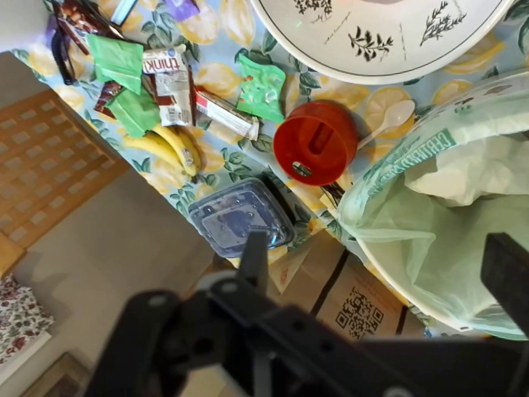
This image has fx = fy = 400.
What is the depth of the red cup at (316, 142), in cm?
64.1
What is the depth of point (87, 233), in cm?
164.5
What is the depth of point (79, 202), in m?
1.300
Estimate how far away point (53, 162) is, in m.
1.307
